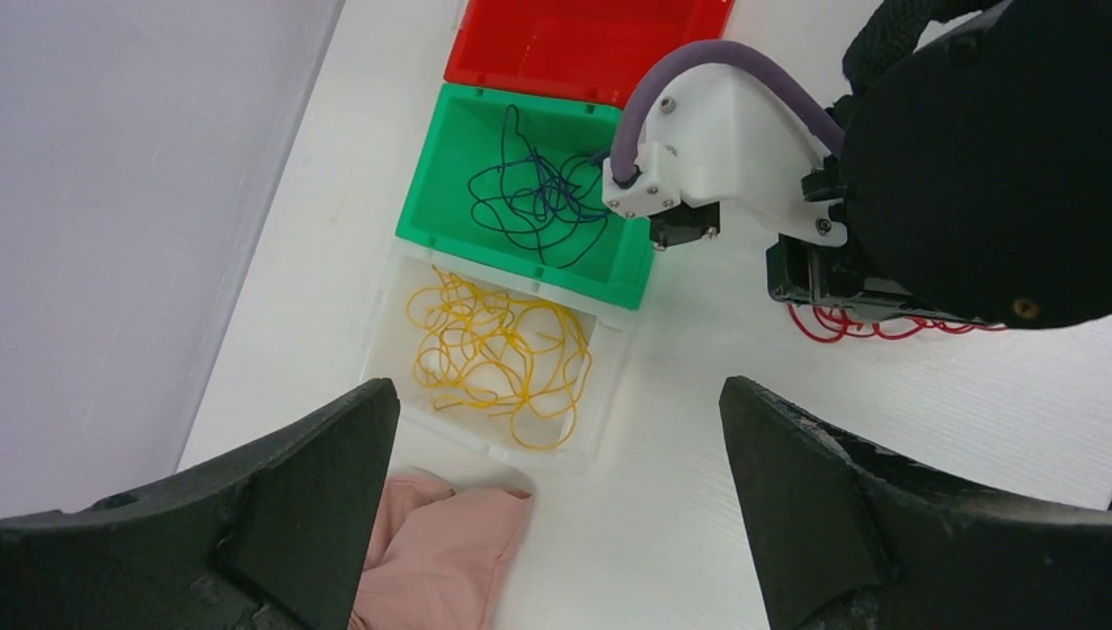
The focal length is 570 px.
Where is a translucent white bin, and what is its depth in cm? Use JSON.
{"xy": [480, 432], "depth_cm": 38.3}
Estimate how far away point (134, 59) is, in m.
0.462
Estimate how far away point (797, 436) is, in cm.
10.1
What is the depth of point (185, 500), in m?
0.072
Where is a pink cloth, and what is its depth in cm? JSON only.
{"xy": [446, 538], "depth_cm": 41.0}
